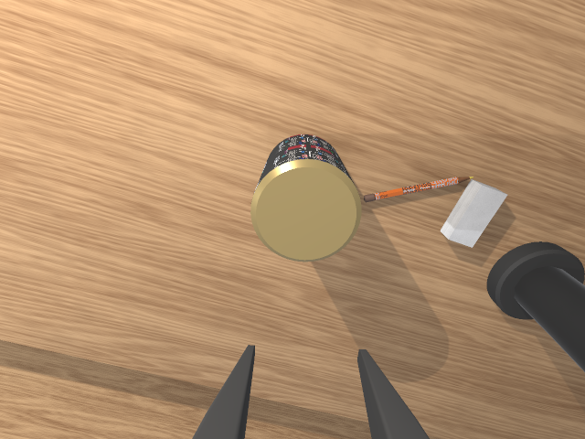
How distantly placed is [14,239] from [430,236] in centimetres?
45.0

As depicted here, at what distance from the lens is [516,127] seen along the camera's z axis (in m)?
0.29

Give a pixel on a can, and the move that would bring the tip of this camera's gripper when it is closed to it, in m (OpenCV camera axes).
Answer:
(305, 200), offset (0.003, -0.064, 0.079)

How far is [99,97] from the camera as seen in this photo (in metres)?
0.28

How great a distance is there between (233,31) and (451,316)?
0.38 m

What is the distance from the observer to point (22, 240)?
343mm

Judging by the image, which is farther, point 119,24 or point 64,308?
point 64,308

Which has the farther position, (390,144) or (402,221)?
(402,221)

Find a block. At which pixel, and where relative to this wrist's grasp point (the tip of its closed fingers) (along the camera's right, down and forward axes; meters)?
(473, 213), offset (0.167, -0.057, 0.178)

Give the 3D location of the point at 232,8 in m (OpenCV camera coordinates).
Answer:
(-0.048, -0.170, 0.254)

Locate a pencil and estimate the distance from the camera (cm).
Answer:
(415, 188), 30.4 cm

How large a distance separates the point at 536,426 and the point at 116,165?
644 millimetres

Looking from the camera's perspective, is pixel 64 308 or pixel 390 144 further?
pixel 64 308

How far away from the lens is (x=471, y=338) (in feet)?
1.27

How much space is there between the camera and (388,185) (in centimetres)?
31.1

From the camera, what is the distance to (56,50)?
268 millimetres

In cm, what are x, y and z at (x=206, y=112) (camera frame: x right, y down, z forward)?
(-7.9, -9.8, 28.6)

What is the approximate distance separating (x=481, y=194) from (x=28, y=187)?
1.456 feet

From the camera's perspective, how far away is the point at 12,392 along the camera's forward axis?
50.1 centimetres

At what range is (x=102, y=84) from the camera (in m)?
0.28
